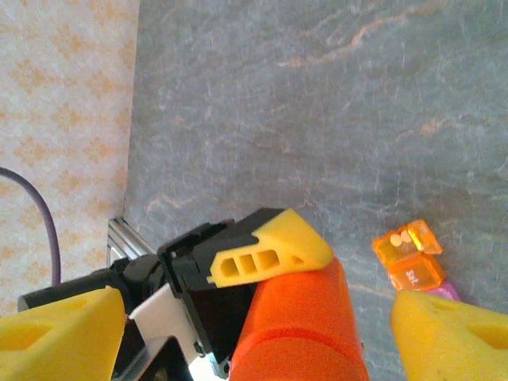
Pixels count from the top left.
To shove the orange box at <421, 273> toward the middle of the image, which side of it do you press on, right or left?

right

If the orange box at <421, 273> were knocked straight sideways toward the farther of the photo's left and right edges, which edge would it head for, right or left?

left

